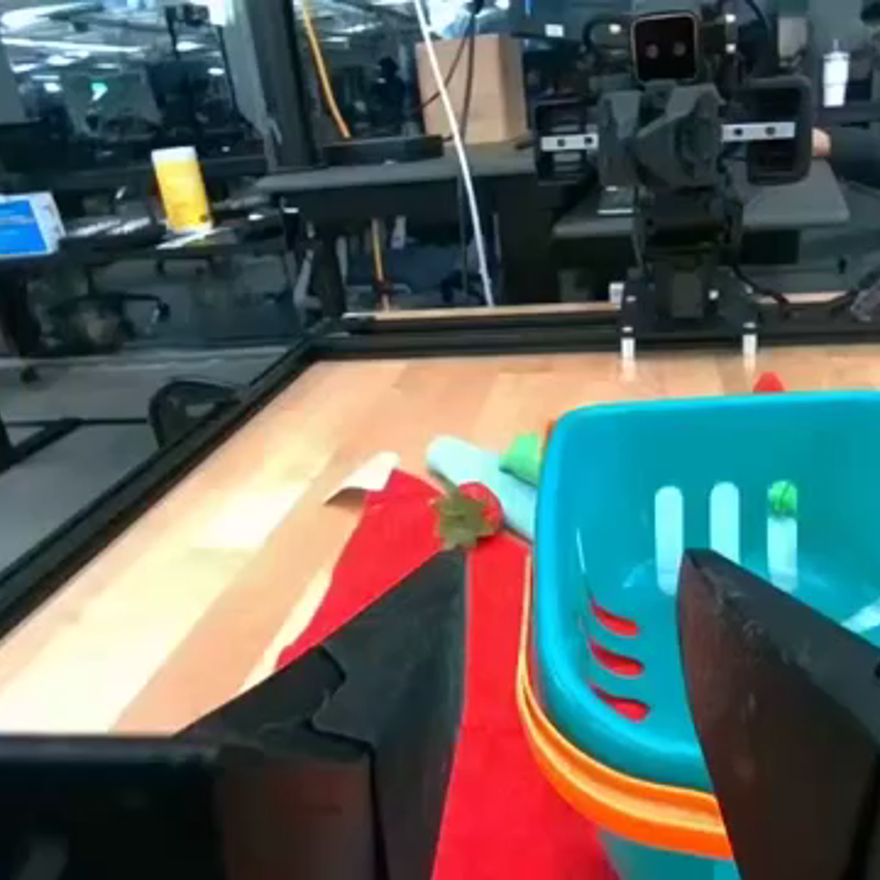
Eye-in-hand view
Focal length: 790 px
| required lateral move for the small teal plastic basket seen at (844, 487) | Right |
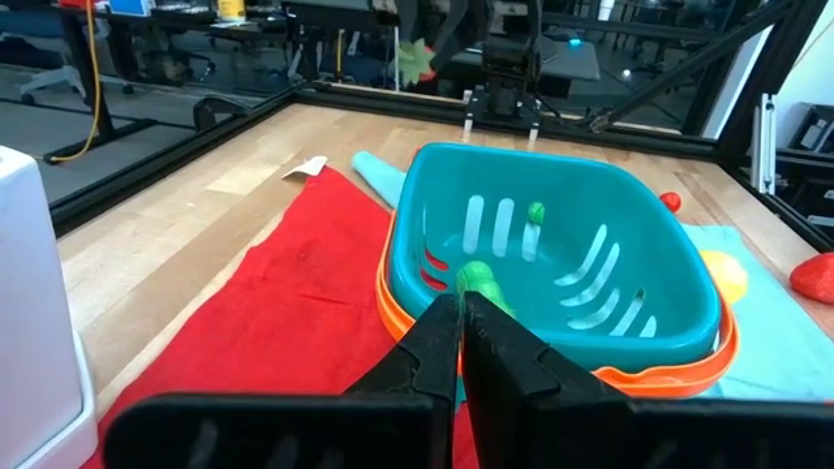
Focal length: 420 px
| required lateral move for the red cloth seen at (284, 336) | Left |
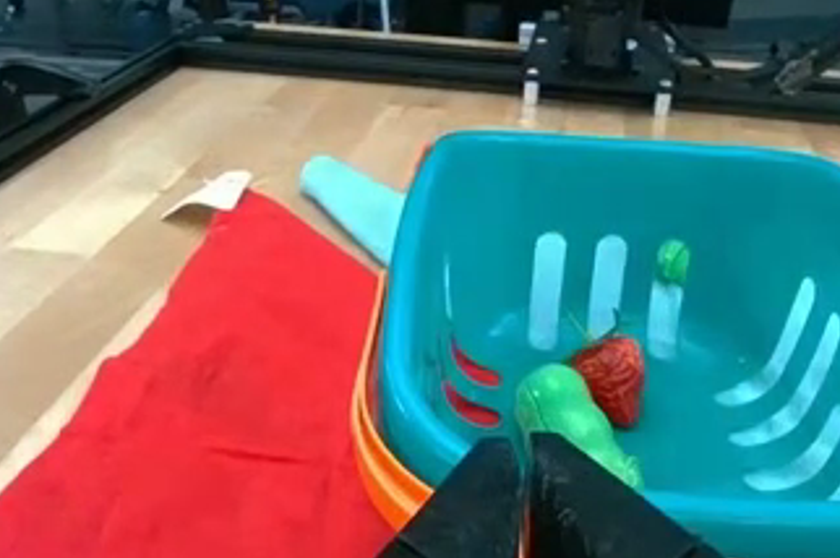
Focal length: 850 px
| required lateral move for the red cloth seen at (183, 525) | Left |
